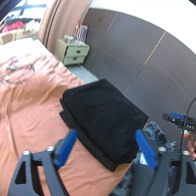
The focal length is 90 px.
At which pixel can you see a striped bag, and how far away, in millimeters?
(81,31), 1149 millimeters

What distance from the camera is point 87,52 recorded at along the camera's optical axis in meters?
1.284

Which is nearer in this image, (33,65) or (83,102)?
(83,102)

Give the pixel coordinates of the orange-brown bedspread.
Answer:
(21, 108)

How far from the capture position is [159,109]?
3.090 ft

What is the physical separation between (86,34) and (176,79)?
1.416 metres

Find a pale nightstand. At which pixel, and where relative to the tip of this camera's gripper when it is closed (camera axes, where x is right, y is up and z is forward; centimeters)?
(73, 52), offset (-34.9, 64.9, 99.1)

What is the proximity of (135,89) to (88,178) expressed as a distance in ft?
3.511

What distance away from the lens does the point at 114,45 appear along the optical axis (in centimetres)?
105.0

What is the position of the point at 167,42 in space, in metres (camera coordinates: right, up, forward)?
(0.703, 0.604, 0.639)

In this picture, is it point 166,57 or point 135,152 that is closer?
point 135,152

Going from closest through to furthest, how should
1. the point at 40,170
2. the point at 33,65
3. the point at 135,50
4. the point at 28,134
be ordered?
the point at 40,170, the point at 28,134, the point at 33,65, the point at 135,50

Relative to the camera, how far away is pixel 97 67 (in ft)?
4.417

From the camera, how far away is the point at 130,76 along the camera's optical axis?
1.067m

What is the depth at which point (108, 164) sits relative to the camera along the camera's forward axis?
0.229 meters

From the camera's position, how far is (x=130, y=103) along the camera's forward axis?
0.369 metres

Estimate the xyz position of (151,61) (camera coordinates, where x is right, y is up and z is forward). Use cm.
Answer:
(57.0, 41.0, 84.5)

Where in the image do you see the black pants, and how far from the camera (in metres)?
(103, 122), 0.272 metres

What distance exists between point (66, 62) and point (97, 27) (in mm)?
690

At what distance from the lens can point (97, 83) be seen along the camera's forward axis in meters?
0.390

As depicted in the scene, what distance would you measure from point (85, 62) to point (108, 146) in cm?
145.0
